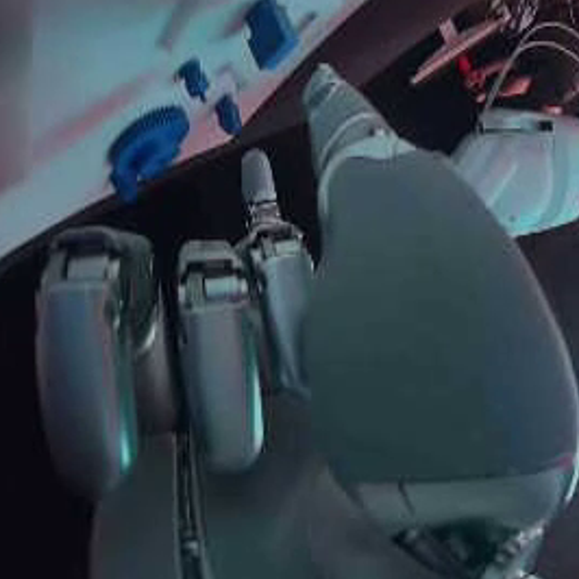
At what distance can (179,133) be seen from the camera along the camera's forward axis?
0.192 metres

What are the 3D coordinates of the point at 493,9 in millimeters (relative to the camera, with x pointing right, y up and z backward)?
(975, 1064, -905)

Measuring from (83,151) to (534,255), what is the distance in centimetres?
251.5

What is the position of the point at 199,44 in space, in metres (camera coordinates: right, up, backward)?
(-0.052, 0.100, -0.129)

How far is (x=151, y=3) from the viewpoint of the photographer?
0.086 metres

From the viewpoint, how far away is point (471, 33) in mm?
955

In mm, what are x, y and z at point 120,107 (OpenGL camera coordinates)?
(-98, 75, -139)

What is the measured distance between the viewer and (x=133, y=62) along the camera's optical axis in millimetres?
112

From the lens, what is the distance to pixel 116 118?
0.144 meters

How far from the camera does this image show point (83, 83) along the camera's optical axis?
0.325 feet

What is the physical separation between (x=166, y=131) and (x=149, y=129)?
1.4cm

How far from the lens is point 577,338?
1216mm

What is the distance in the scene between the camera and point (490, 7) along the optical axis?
0.910 meters

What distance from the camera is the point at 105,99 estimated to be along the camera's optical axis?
0.122 meters

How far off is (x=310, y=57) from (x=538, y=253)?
235.6cm

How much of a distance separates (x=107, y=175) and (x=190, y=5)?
0.485 ft
